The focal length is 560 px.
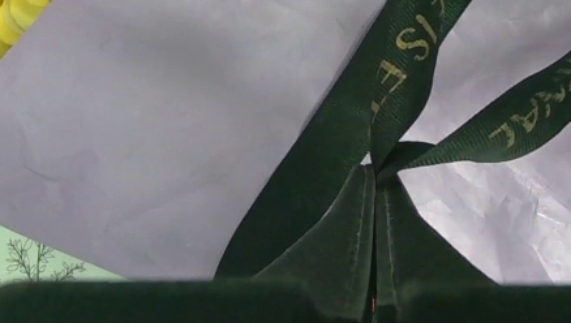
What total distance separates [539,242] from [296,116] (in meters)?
0.105

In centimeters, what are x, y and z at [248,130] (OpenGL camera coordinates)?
(-1.3, 1.1, -21.0)

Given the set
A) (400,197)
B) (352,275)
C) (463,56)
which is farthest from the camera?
(463,56)

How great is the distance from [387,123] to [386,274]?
64mm

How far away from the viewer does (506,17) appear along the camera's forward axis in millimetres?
183

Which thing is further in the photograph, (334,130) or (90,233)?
(90,233)

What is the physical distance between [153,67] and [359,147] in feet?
0.255

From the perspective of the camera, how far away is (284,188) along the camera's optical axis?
0.702 feet

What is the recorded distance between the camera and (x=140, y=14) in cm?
19.6

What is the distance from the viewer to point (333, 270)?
0.083 m

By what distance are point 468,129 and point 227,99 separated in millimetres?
98

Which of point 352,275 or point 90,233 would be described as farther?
point 90,233

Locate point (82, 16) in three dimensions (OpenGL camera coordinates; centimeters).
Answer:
(-6.7, 4.9, -19.8)

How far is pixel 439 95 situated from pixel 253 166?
2.89 inches

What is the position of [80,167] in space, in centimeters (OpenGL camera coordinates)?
(-7.2, -0.1, -21.8)

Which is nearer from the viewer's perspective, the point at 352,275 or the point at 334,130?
the point at 352,275

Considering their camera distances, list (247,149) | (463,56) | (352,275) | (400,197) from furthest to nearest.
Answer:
(247,149) > (463,56) > (400,197) > (352,275)

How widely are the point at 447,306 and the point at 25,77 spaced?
203 mm

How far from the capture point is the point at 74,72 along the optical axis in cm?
20.6

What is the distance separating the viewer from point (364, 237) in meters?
0.097

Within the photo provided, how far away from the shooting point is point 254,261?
0.723 feet

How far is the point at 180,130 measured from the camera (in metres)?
0.211

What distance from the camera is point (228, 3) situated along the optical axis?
19.4 centimetres
